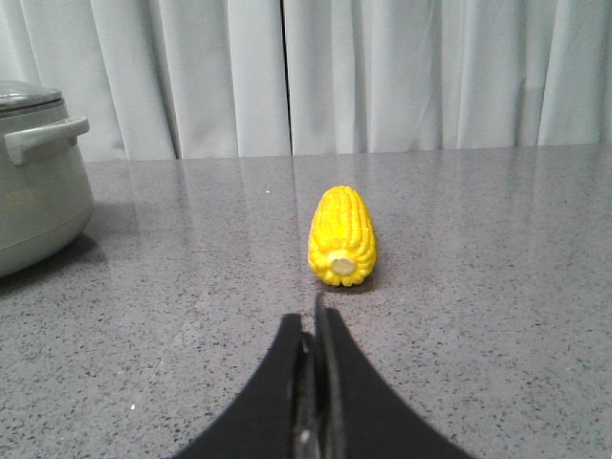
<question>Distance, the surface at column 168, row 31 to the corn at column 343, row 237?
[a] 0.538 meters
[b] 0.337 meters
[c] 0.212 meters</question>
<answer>[a] 0.538 meters</answer>
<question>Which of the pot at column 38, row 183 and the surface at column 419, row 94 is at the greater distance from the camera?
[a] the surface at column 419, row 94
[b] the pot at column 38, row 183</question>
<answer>[a] the surface at column 419, row 94</answer>
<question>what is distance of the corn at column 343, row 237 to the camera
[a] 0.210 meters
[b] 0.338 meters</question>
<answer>[b] 0.338 meters</answer>
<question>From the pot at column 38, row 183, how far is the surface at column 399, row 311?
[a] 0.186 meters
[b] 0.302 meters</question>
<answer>[b] 0.302 meters</answer>
